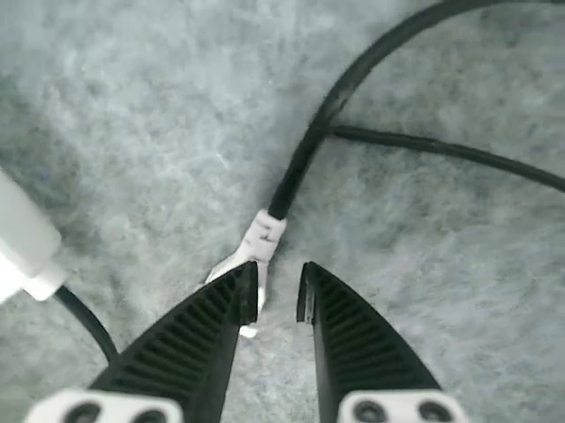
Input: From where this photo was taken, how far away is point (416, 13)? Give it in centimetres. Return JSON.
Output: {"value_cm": 9.7}
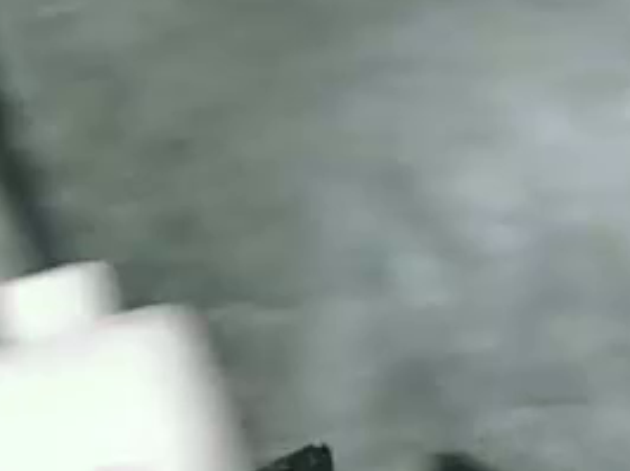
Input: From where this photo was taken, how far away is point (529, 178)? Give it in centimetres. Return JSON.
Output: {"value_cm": 12.4}
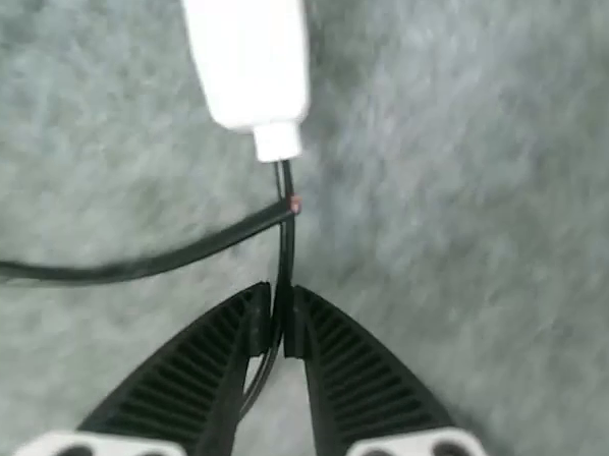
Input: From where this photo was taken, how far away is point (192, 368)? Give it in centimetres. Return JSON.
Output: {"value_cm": 9.5}
